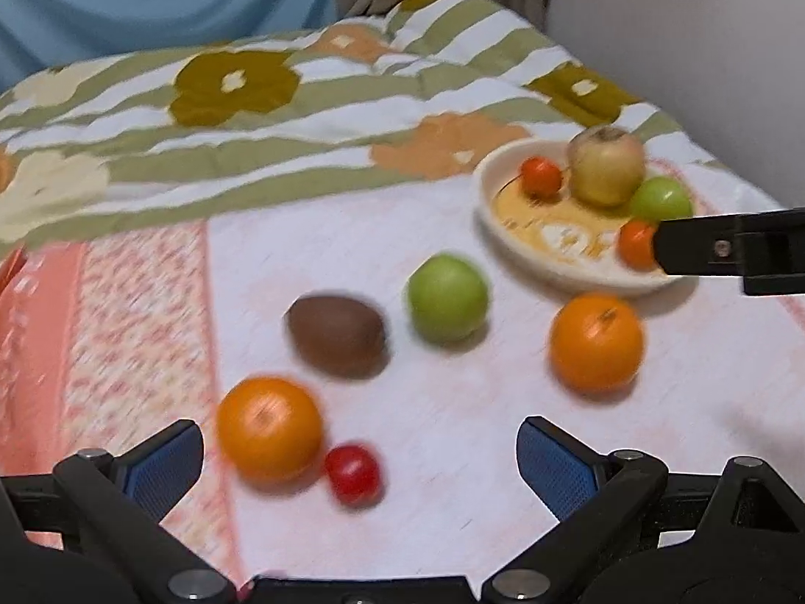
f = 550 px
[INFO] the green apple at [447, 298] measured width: 53 millimetres
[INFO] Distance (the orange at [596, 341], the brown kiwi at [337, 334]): 151 millimetres
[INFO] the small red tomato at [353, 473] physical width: 29 millimetres
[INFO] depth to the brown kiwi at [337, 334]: 319 millimetres
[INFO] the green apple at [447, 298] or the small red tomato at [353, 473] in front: the small red tomato
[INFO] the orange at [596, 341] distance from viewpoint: 293 millimetres
